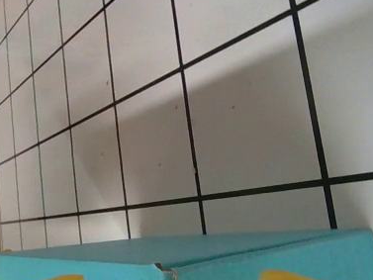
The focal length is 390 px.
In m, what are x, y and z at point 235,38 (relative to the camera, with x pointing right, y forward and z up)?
(0.033, 0.264, 0.068)

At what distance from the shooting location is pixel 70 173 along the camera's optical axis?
44.9cm

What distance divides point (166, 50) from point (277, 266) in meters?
0.22

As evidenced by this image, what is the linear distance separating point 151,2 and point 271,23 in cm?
12.9

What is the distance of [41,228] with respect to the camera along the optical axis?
0.51 m

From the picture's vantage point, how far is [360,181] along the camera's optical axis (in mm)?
203

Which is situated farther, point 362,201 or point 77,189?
point 77,189

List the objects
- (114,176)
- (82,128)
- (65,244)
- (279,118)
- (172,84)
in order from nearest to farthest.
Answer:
1. (279,118)
2. (172,84)
3. (114,176)
4. (82,128)
5. (65,244)

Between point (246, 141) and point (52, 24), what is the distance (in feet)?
1.13

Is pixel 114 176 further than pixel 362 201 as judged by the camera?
Yes

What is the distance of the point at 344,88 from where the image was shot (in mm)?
209

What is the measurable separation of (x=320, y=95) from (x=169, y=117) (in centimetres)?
13.0

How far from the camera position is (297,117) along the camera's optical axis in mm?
230

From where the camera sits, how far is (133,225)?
351 mm

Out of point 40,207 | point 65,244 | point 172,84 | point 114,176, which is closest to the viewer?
point 172,84

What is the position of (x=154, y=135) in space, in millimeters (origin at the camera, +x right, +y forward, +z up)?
(-27, 329, 3)

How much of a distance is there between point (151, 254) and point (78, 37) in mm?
342

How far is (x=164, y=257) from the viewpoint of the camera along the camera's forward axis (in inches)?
5.43

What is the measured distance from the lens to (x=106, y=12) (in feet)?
1.27

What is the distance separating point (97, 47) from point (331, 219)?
288 millimetres

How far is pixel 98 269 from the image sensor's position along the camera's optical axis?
141 mm

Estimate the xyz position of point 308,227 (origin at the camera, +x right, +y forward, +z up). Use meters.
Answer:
(0.069, 0.223, -0.050)

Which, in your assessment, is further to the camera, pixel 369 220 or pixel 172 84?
pixel 172 84
